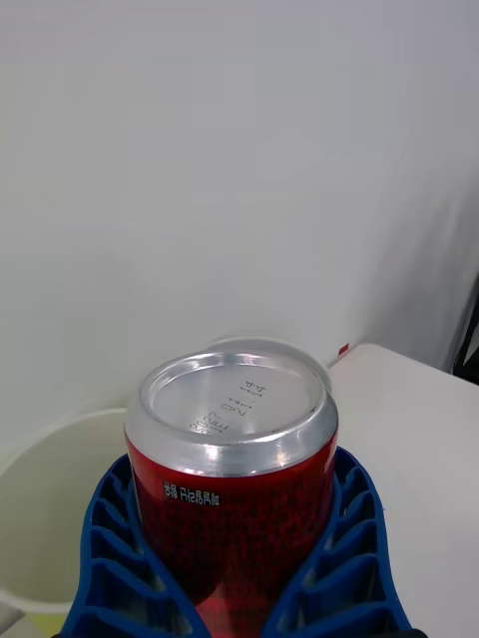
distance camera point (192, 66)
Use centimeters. 39.8cm
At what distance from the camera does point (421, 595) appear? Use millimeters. 483mm
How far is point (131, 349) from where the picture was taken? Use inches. 18.3in
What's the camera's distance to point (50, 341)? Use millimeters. 388mm
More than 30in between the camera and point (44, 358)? No
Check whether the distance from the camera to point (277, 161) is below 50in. Yes
